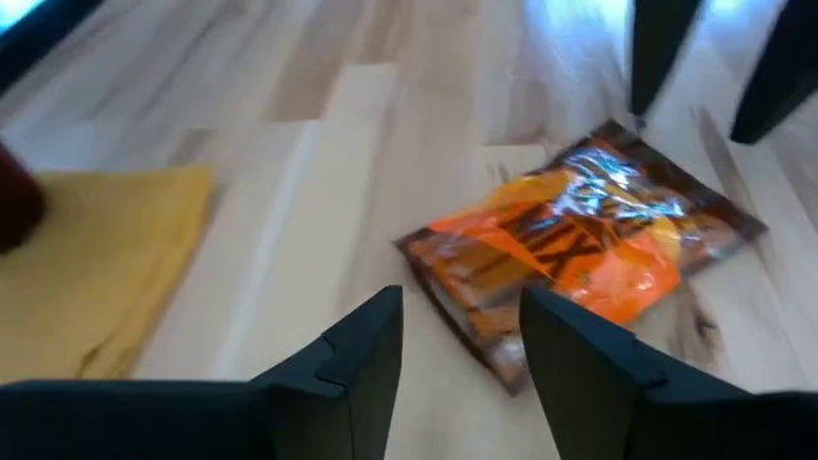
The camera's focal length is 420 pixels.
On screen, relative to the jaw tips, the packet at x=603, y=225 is higher.
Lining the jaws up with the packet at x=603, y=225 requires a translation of 2.4 in to the right and 0.2 in up.
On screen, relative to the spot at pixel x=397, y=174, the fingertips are lower.
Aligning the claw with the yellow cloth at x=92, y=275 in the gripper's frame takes 6.2 in to the left and 1.0 in down.
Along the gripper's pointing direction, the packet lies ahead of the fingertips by 2.0 in.
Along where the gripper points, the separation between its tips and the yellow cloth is 2.9 in.
